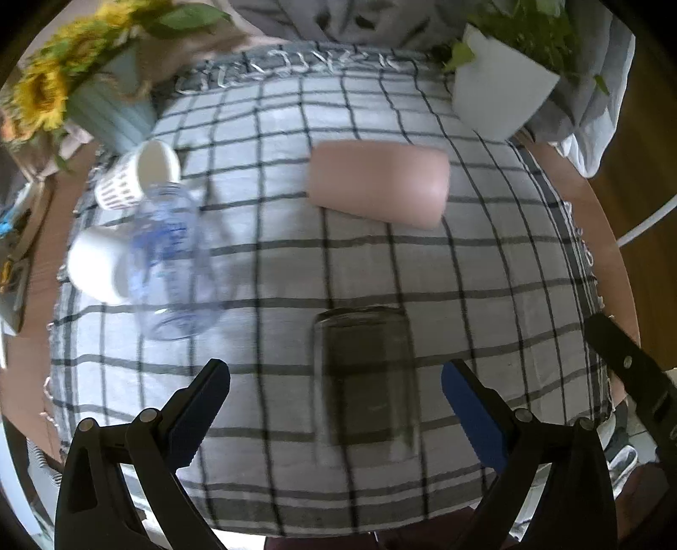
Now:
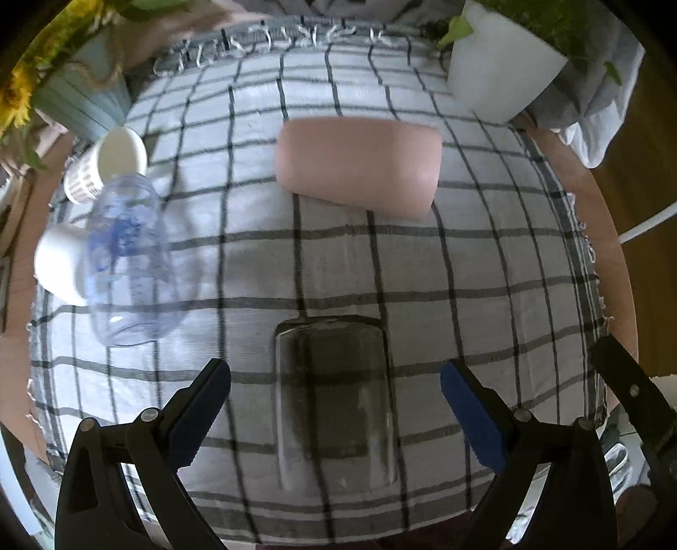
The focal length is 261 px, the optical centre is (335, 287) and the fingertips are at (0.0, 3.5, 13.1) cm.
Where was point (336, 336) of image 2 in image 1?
[364, 330]
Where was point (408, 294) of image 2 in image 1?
[423, 295]
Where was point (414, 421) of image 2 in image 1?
[434, 408]
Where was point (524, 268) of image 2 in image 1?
[525, 271]
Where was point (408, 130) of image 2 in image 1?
[419, 151]
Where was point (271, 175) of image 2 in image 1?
[300, 191]
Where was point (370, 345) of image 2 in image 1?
[394, 339]
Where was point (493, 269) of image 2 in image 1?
[497, 273]
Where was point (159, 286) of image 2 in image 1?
[197, 287]
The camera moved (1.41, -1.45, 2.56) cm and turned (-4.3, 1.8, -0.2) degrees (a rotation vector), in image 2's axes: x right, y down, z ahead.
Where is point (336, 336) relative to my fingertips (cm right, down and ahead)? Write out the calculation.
In image 1: (364, 330)
Lens distortion: small
Corrected for the turn = (364, 330) rotated by (4.3, -1.8, 0.2) degrees = (355, 310)
Disparity in y = 310 − 336 = -26 px
Pixels from centre = 310 − 287 = 23 px
Depth = (focal length × move down − pixels from centre × move ahead) / disparity = (261 × (-1.45) − 23 × 2.56) / (-26) = (-378.45 − 58.88) / (-26) = -437.33 / (-26) = 16.8 cm
Right of the camera = (x − centre x) × depth / focal length = (336 − 335) × 16.8 / 261 = 0.1 cm
Down from the camera = (y − centre y) × depth / focal length = (336 − 287) × 16.8 / 261 = 3.2 cm
From the fingertips = (right, down, depth) − fingertips = (0.1, 3.2, 16.8) − (0.0, 3.5, 13.1) = (0.1, -0.3, 3.7) cm
Between the fingers? no
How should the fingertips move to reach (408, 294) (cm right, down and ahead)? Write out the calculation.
In image 1: (423, 295)
Lens distortion: small
Corrected for the turn = (423, 295) rotated by (4.3, -1.8, 0.2) degrees = (414, 276)
Disparity in y = 276 − 294 = -18 px
Pixels from centre = 276 − 287 = -11 px
Depth = (focal length × move down − pixels from centre × move ahead) / disparity = (261 × (-1.45) − (-11) × 2.56) / (-18) = (-378.45 − (-28.16)) / (-18) = -350.29 / (-18) = 19.5 cm
Right of the camera ≈ 5.6 cm
Down from the camera ≈ 0.5 cm
From the fingertips = (right, down, depth) − fingertips = (5.6, 0.5, 19.5) − (0.0, 3.5, 13.1) = (5.6, -3.0, 6.4) cm
Between the fingers? no
